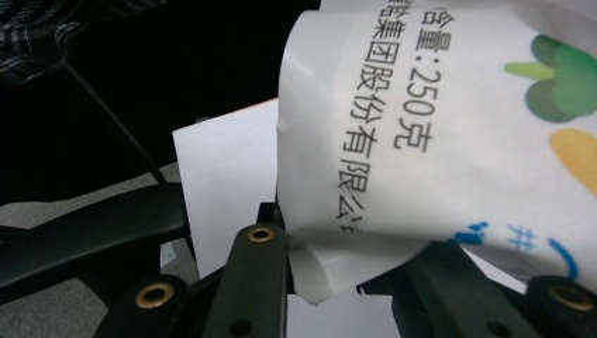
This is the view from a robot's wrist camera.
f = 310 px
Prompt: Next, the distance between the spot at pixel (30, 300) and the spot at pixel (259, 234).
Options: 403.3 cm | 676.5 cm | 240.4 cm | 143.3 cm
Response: 143.3 cm

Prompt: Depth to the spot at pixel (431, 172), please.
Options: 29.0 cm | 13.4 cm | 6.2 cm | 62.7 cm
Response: 6.2 cm

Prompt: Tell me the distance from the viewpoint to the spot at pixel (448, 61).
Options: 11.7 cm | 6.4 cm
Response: 6.4 cm

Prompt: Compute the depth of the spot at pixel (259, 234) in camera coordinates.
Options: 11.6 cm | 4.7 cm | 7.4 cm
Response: 7.4 cm

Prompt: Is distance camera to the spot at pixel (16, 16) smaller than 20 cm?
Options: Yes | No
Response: Yes

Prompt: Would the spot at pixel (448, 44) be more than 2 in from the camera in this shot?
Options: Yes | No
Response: Yes

